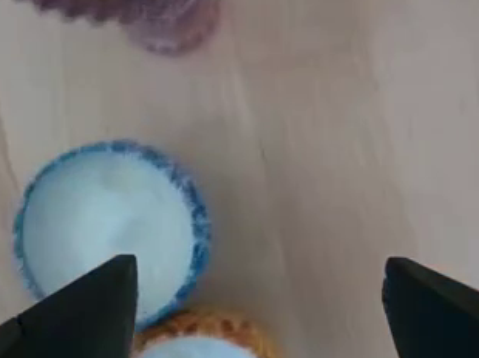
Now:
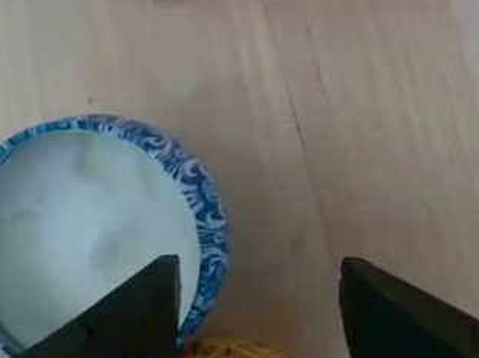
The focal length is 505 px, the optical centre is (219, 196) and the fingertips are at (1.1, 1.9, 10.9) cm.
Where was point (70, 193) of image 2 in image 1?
[102, 197]
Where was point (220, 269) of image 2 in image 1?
[206, 252]
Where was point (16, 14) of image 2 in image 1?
[53, 61]
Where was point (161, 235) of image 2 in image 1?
[162, 228]
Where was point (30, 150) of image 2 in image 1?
[73, 165]
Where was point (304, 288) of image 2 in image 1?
[265, 272]
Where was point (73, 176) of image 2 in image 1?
[105, 185]
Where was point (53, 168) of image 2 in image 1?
[91, 179]
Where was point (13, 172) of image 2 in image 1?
[59, 181]
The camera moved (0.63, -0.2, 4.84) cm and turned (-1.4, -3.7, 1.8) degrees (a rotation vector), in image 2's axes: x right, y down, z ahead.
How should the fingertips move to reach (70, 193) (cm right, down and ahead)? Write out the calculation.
In image 1: (102, 197)
Lens distortion: small
Without the rotation = (102, 197) rotated by (1.4, 3.7, -1.8) degrees = (136, 188)
Parallax in x = 136 - 70 = 66 px
Pixels from centre = 136 - 219 = -83 px
Depth = (focal length × move right - pixels from centre × move ahead) / parallax = (505 × 0.63 - (-83) × 4.84) / 66 = (318.15 - (-401.72)) / 66 = 719.87 / 66 = 10.9 cm
Right of the camera = (x - centre x) × depth / focal length = (70 - 219) × 10.9 / 505 = -3.2 cm
Down from the camera = (y - centre y) × depth / focal length = (193 - 196) × 10.9 / 505 = -0.1 cm
From the fingertips = (right, down, depth) - fingertips = (-3.2, -0.1, 10.9) - (1.1, 1.9, 10.9) = (-4.3, -2.0, 0.0) cm
Between the fingers? maybe
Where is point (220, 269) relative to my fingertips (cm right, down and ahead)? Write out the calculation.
In image 1: (206, 252)
Lens distortion: small
Without the rotation = (206, 252) rotated by (1.4, 3.7, -1.8) degrees = (240, 239)
Parallax in y = 239 - 269 = -30 px
Pixels from centre = 239 - 196 = 43 px
Depth = (focal length × move down - pixels from centre × move ahead) / parallax = (505 × (-0.2) - 43 × 4.84) / (-30) = (-101 - 208.12) / (-30) = -309.12 / (-30) = 10.3 cm
Right of the camera = (x - centre x) × depth / focal length = (220 - 219) × 10.3 / 505 = 0.0 cm
Down from the camera = (y - centre y) × depth / focal length = (269 - 196) × 10.3 / 505 = 1.5 cm
From the fingertips = (right, down, depth) - fingertips = (0.0, 1.5, 10.3) - (1.1, 1.9, 10.9) = (-1.1, -0.4, -0.6) cm
Between the fingers? yes
